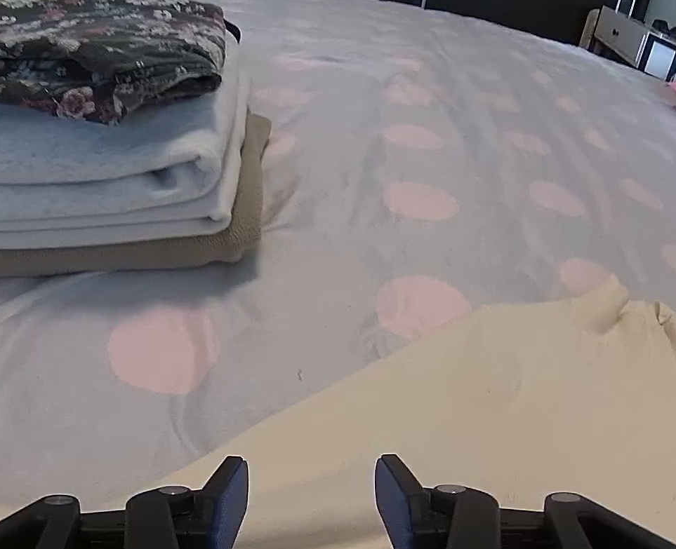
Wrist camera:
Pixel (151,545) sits 7 cm from the camera.
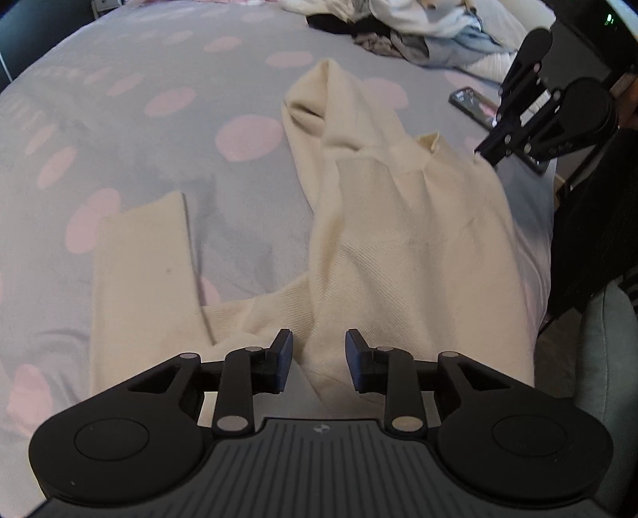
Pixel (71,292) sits 19 cm from the camera.
